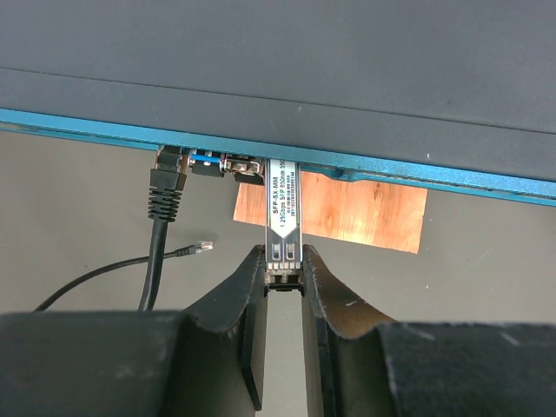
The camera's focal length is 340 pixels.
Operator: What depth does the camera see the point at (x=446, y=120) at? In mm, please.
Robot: Approximately 115 millimeters.
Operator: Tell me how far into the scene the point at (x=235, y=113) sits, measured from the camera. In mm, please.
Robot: Approximately 122 millimeters.
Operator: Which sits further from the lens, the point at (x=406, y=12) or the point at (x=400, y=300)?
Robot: The point at (x=400, y=300).
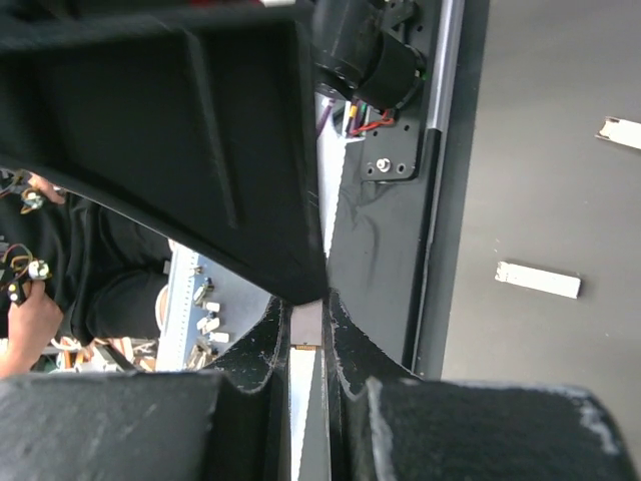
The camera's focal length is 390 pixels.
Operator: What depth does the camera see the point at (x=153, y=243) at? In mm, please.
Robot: Approximately 906 millimeters.
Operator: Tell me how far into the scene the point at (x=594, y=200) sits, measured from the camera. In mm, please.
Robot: Approximately 263 millimeters.
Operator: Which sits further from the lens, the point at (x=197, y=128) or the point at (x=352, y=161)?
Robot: The point at (x=352, y=161).
